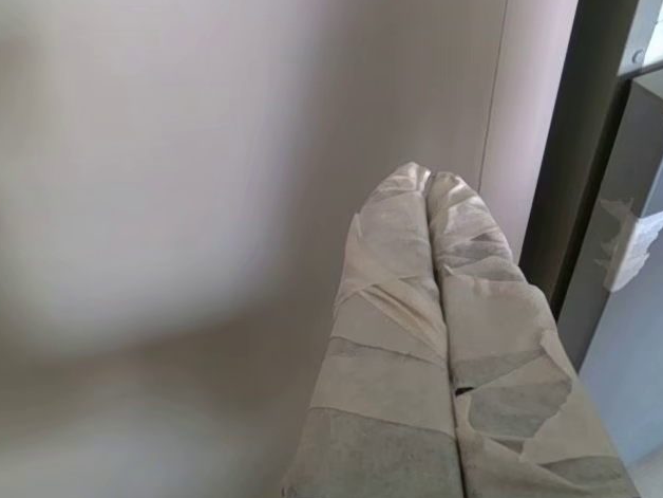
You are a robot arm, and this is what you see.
- Pixel (183, 40) and pixel (55, 336): which is further from the camera?
- Pixel (55, 336)
- Of pixel (182, 110) and pixel (87, 297), which one is farther from the camera?
- Pixel (87, 297)
- Quick one: pixel (633, 279) nearer the lens than pixel (242, 7)?
- Nope
- For this image, determine the depth of pixel (422, 11). [mm] No need to be exact.
- 426 mm
- I want to know how far pixel (422, 11) is from pixel (633, 279). [mm] No need to be exact.
- 347 mm
- How far would I have to move to get from pixel (87, 297) to pixel (183, 40) in a straight line? [mm] No need to be exact.
- 186 mm
